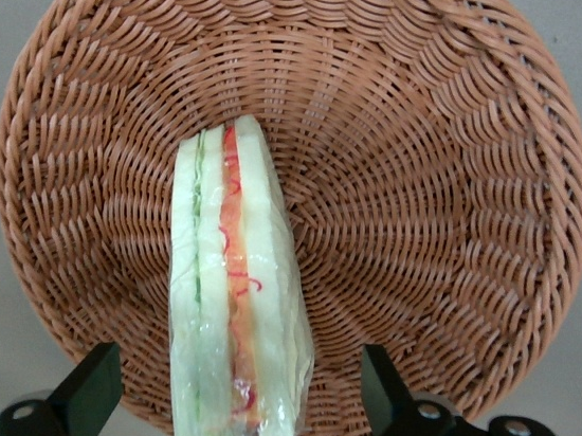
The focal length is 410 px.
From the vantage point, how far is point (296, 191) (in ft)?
0.78

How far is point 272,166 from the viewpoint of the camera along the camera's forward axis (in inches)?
8.20

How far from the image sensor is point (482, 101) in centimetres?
18.6

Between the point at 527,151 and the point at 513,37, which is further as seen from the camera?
the point at 527,151

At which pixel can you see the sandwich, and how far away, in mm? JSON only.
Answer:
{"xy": [235, 308], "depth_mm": 169}

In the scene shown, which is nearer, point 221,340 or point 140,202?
point 221,340

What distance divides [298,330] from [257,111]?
11.7cm

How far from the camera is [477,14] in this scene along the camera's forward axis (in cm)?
15.6

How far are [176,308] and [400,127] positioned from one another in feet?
0.47

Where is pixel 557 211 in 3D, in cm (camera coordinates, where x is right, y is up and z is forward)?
(11.2, 0.3, 17.7)

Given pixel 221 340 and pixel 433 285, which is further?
pixel 433 285

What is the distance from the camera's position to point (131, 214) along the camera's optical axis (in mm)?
254

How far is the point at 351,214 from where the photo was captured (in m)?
0.24

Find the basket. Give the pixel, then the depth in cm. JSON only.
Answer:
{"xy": [441, 170], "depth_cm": 22.3}

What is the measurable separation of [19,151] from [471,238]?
9.71 inches

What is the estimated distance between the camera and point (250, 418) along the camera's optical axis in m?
0.15

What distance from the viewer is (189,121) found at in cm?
22.7

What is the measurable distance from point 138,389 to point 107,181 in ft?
0.44

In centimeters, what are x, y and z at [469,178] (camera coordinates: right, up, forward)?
(9.6, 2.1, 22.5)
